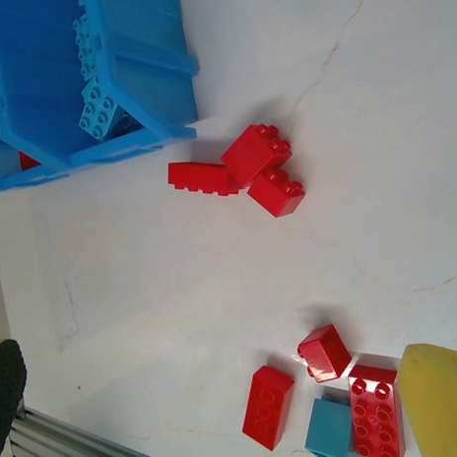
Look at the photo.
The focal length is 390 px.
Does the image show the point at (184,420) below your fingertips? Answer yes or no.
Yes.

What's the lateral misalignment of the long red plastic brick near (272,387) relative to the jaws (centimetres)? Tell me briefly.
About 5.5 cm to the right, I think.

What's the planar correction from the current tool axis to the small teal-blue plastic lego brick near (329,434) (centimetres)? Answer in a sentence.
You'd move 9.4 cm to the right and 20.7 cm down.

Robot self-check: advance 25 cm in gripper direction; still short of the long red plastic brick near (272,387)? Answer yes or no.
No.

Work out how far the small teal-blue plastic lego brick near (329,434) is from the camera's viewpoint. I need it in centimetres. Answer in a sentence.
It's 29.4 cm away.

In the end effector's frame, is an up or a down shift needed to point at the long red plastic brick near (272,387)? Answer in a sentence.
In gripper coordinates, the vertical direction toward the long red plastic brick near (272,387) is down.

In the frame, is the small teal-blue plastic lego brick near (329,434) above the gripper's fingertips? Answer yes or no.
No.

